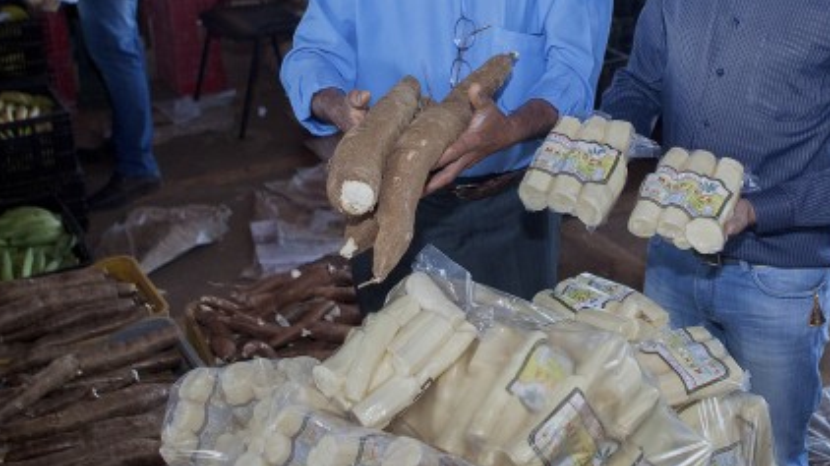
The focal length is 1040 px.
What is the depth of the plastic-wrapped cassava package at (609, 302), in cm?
216.0
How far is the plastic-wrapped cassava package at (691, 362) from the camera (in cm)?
196.3
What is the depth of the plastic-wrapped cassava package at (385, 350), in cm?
177.8
